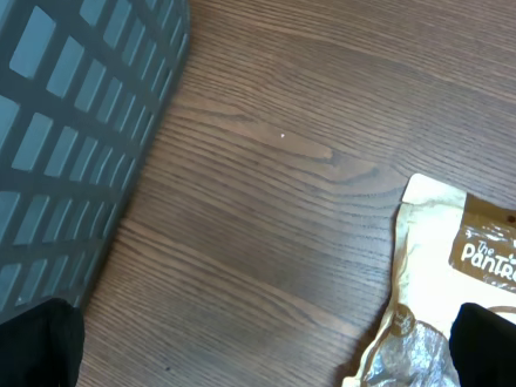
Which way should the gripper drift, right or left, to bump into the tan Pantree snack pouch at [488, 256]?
Right.
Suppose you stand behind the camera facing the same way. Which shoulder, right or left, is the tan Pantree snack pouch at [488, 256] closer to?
Right.
